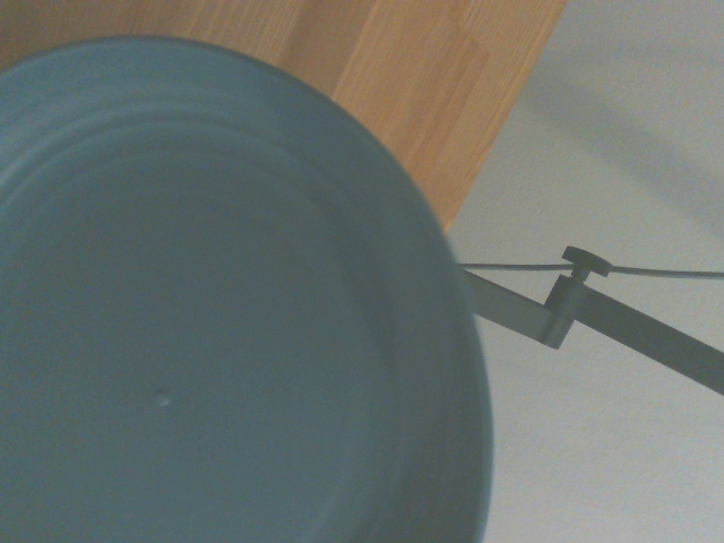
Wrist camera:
Prompt: Which is closest to the camera between the spot at pixel (429, 139) and the spot at pixel (365, 71)?
Response: The spot at pixel (365, 71).

Prompt: Depth estimate for the spot at pixel (274, 36), please. (Unit: metres)
Response: 0.274 metres.

Prompt: From where this photo was taken, how far away is the spot at pixel (434, 42) (metres)?
Response: 0.335 metres.

